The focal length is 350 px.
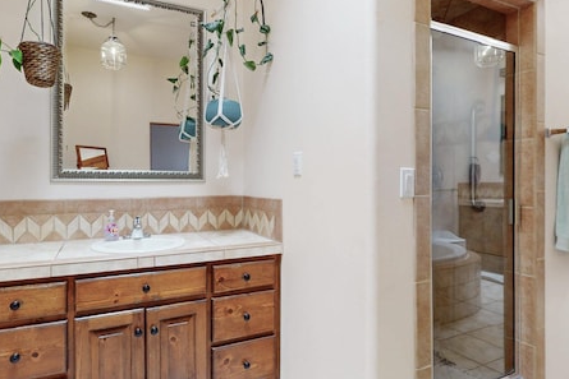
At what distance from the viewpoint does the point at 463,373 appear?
179 cm

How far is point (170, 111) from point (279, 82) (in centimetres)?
77

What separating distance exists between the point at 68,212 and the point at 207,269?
0.91 metres

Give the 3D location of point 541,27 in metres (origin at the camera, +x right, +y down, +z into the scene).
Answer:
(1.28, -0.82, 1.82)

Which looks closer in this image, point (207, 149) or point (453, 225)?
point (453, 225)

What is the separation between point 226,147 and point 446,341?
5.57ft

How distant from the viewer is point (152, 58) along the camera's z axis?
85.1 inches

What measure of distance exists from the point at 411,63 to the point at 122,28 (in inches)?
67.8

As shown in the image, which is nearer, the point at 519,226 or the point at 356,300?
the point at 356,300

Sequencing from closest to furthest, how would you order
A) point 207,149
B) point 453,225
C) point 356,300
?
1. point 356,300
2. point 453,225
3. point 207,149

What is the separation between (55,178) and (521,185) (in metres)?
2.55

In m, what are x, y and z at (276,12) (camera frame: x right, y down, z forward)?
(-0.05, -1.02, 1.96)

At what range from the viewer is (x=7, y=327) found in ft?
4.58

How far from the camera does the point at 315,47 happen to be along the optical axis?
1636 mm

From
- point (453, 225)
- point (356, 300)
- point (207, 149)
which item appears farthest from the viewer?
point (207, 149)

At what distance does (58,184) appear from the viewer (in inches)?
75.8

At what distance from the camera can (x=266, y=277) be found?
197 centimetres

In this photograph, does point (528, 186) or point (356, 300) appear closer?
point (356, 300)

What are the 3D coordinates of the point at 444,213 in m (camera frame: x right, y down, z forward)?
(0.76, 0.11, 1.72)

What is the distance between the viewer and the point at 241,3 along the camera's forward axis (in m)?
2.35

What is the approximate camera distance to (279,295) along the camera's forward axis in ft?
6.60

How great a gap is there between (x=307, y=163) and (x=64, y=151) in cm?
141

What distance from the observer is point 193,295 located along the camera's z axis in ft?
5.83
